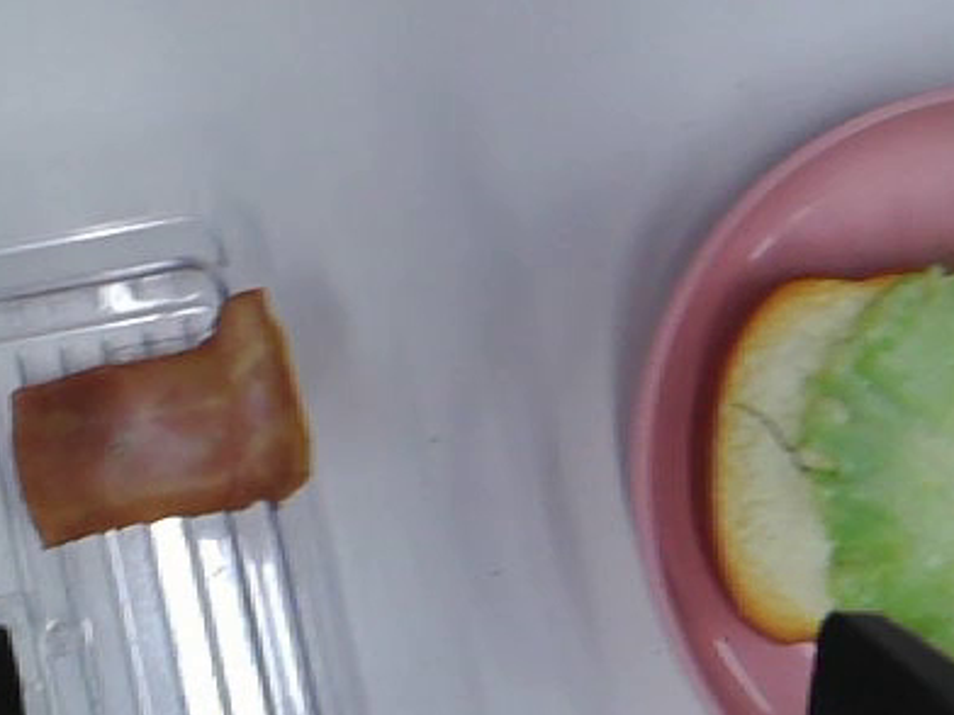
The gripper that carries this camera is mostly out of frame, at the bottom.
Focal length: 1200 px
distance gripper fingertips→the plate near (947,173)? 26 cm.
